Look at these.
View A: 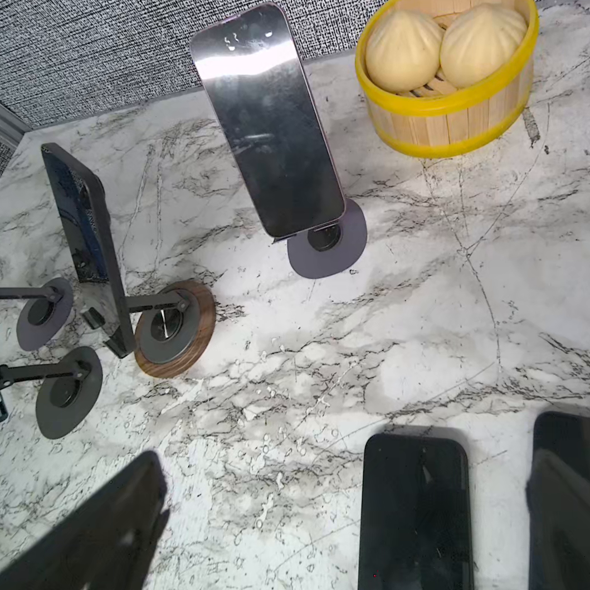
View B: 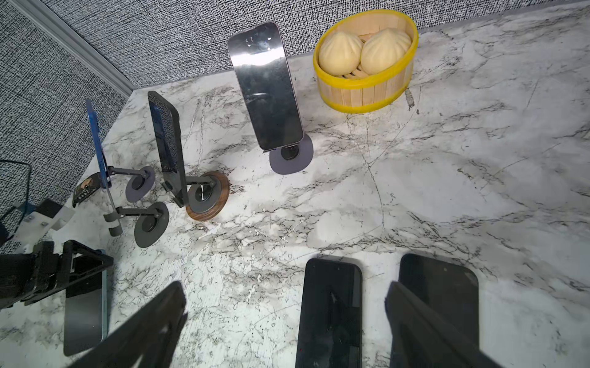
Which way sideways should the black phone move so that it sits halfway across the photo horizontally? Right
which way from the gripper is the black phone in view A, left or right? Right
